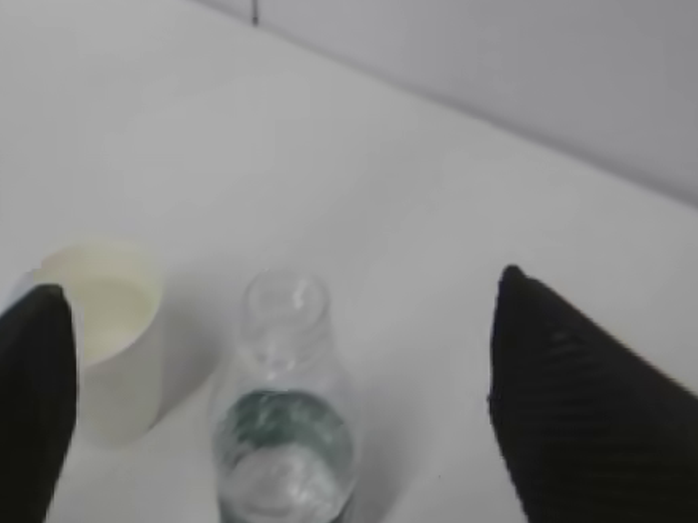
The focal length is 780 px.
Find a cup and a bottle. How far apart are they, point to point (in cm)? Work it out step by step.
Cup: at (113, 283), depth ~ 39.7 cm
Bottle: at (282, 406), depth ~ 27.4 cm
Gap across the image ~ 9.0 cm
Depth gap = 39.7 - 27.4 = 12.3 cm
Total distance = sqrt(gap across the image**2 + depth gap**2) = sqrt(9.0**2 + 12.3**2) = 15.2 cm
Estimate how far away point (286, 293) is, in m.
0.260
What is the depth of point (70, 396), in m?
0.116
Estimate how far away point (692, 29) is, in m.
0.468
